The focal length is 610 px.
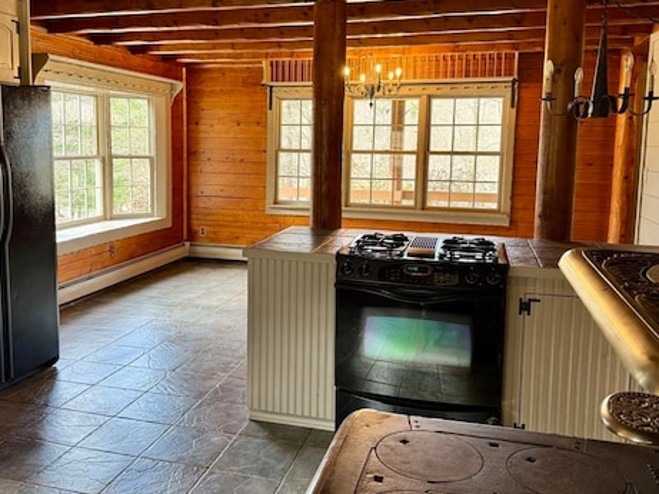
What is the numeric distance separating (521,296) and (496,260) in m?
0.20

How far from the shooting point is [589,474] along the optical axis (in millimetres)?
1297

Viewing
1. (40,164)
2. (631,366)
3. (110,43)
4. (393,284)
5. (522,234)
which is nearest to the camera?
(631,366)

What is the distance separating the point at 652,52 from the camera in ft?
17.2

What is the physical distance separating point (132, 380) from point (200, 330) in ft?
3.60

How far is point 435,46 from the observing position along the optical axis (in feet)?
21.0

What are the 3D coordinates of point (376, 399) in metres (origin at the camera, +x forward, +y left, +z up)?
(3.09, -0.23, -0.75)

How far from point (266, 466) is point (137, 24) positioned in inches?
147

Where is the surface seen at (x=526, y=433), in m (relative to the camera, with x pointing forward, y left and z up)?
(1.47, -0.46, -0.43)

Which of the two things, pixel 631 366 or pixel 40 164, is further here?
pixel 40 164

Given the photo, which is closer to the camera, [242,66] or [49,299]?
[49,299]

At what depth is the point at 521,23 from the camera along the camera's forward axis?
496 cm

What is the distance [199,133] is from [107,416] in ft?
15.6

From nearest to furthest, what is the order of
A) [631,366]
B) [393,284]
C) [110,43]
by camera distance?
[631,366], [393,284], [110,43]

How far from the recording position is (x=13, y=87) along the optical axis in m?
3.39

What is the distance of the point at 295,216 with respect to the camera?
7260 mm

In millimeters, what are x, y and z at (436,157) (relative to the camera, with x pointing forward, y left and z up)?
(6731, -1175, 988)

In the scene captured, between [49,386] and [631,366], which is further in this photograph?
[49,386]

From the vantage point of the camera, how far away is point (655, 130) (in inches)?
203

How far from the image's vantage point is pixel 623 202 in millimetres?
5975

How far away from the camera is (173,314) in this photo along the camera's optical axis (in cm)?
530

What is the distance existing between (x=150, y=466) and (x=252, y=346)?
2.56 feet

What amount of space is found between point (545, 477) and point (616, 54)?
6107 millimetres
